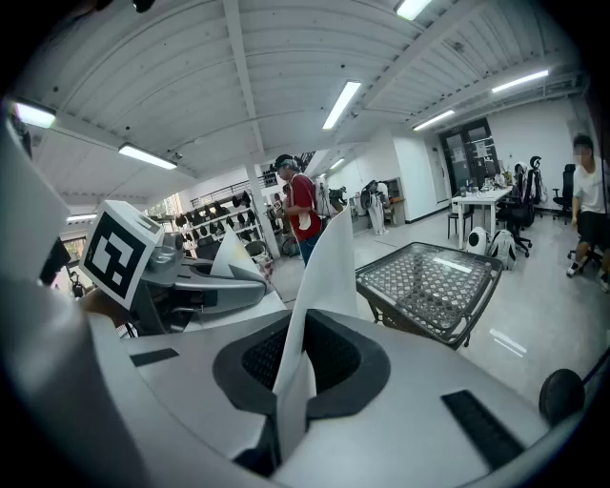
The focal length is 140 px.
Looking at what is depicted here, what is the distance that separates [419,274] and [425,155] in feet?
15.13

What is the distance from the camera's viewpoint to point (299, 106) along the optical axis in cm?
199.6

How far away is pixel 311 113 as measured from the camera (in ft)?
7.50

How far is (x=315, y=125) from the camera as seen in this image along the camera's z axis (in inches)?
107.93

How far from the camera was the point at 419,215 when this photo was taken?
3.33m

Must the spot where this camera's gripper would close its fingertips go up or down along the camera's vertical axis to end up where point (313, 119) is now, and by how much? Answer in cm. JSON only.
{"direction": "up", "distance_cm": 249.9}

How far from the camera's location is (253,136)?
260.3 centimetres

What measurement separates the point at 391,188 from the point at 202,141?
4.49m

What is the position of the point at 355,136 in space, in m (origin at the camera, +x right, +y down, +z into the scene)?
(1.462, -2.902, 3.539)

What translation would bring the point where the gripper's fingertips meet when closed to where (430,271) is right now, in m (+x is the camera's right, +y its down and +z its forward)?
(0.605, 0.110, 0.445)

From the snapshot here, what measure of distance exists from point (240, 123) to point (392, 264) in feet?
9.62

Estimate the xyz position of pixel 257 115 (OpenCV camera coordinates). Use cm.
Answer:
(-81.6, -208.7, 197.2)

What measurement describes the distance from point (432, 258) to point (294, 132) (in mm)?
3499

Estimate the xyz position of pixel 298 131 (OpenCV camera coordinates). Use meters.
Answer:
(-0.150, -2.437, 2.865)

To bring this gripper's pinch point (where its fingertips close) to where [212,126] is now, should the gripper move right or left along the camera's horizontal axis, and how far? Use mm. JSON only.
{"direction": "left", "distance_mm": 1572}

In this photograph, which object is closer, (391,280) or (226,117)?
(391,280)

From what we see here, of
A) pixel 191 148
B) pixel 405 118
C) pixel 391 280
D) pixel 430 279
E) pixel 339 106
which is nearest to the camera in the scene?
pixel 430 279

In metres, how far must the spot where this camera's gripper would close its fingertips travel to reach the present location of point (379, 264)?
0.83

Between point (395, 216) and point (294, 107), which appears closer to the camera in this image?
point (294, 107)

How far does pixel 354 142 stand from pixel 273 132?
91.24 inches

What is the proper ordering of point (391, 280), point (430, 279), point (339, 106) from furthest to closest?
1. point (339, 106)
2. point (391, 280)
3. point (430, 279)

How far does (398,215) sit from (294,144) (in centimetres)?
335.7

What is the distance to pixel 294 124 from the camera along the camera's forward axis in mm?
2562

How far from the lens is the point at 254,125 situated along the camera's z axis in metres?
2.07

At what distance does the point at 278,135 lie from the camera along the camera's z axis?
2875 millimetres

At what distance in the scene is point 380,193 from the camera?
10.139ft
